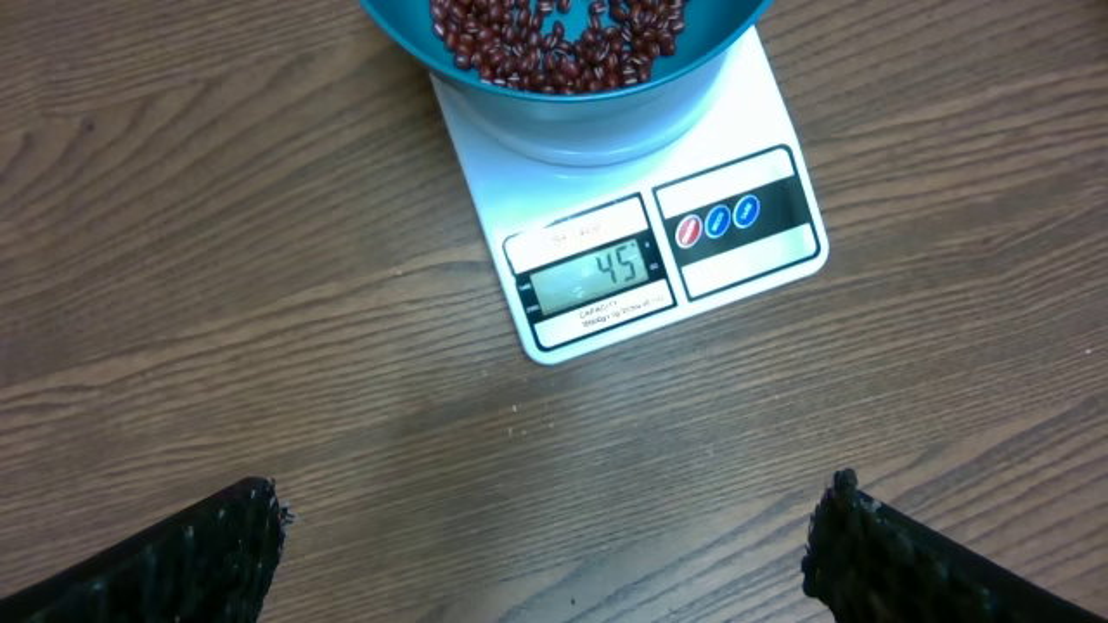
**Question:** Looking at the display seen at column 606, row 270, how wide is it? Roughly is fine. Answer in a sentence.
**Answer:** It's about 21 millimetres across.

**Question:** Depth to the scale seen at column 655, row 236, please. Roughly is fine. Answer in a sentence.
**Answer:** I'd say 260 millimetres.

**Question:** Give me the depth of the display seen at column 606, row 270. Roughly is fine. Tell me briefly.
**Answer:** Close to 260 millimetres.

